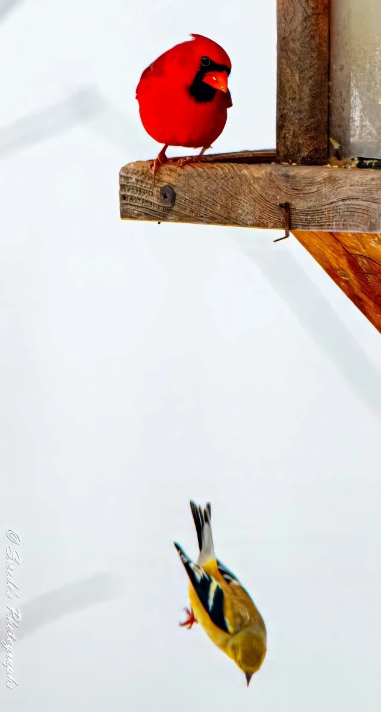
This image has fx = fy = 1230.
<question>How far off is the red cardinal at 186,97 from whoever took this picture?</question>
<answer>Close to 104.4 cm.</answer>
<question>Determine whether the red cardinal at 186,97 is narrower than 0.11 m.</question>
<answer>yep</answer>
